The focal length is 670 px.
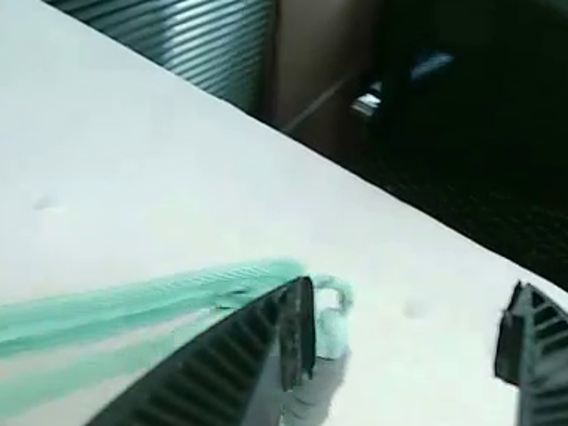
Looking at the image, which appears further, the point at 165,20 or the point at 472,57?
the point at 165,20

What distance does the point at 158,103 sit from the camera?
625 millimetres

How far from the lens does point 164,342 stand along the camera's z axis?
44.1 centimetres

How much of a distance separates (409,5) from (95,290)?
46.5 cm

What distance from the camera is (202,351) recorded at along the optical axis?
4.03 inches

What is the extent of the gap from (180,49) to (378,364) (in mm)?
934

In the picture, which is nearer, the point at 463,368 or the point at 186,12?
the point at 463,368

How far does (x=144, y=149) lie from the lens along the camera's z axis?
1.883 feet

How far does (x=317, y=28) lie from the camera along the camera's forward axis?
163.1 centimetres

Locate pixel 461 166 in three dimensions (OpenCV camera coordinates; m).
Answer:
(0.223, -0.058, 0.823)

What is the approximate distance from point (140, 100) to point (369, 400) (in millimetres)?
349

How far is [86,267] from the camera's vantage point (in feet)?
1.54

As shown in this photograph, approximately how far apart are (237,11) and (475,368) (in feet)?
3.42

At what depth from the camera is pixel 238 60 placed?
1.43 m

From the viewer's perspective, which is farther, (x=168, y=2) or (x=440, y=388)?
(x=168, y=2)

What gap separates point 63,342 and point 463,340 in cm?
26.7

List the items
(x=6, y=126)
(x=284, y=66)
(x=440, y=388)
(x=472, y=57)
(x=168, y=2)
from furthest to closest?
(x=284, y=66), (x=168, y=2), (x=472, y=57), (x=6, y=126), (x=440, y=388)

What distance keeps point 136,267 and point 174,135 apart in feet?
0.52

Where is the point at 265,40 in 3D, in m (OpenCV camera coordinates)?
(-0.041, -0.382, 1.486)

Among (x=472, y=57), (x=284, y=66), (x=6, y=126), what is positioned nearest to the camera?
(x=6, y=126)

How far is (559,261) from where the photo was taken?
0.81 metres

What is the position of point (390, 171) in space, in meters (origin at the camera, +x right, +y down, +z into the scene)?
(0.143, -0.056, 0.893)

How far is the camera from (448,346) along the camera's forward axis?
471 millimetres
